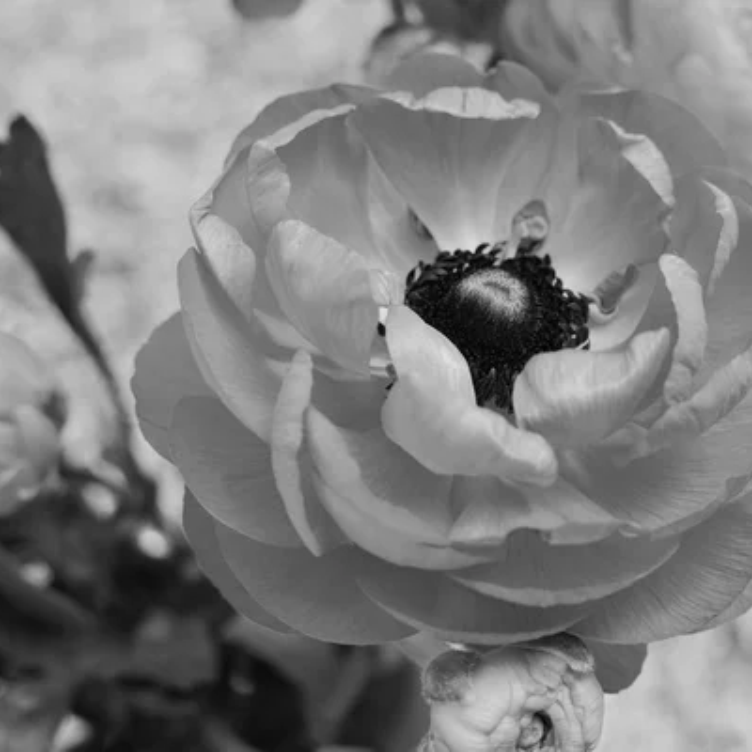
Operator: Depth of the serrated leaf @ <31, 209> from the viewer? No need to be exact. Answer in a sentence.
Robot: It's 27 centimetres away.
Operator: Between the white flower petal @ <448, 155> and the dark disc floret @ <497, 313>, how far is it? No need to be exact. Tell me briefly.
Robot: Roughly 2 centimetres.
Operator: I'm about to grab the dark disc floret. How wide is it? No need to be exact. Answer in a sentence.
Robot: I'd say 2 centimetres.
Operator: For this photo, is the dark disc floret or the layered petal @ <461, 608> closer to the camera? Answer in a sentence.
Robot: The layered petal is closest.
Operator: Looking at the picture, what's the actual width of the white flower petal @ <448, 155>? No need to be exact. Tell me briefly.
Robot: Close to 2 centimetres.
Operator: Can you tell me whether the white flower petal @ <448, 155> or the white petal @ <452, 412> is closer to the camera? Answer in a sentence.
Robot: It's the white petal.
